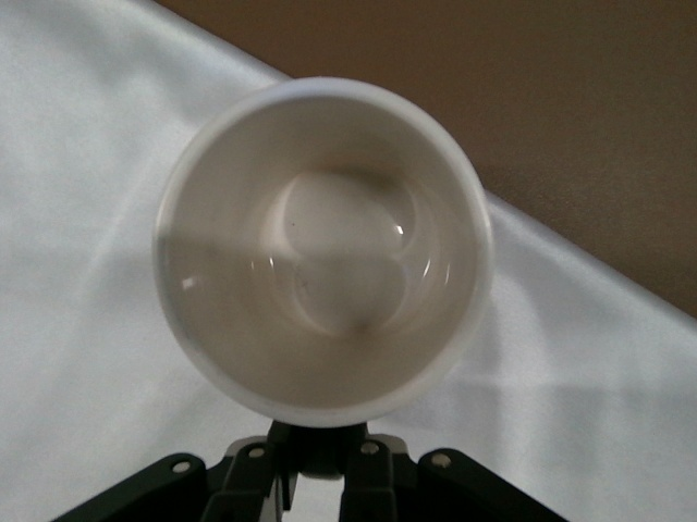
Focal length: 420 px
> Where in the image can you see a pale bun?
not in the image
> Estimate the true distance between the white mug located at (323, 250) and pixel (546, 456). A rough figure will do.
14 centimeters
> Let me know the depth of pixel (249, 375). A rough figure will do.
13 centimeters
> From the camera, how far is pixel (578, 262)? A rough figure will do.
19 centimeters
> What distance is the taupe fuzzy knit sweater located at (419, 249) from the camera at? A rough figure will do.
no taupe fuzzy knit sweater in view
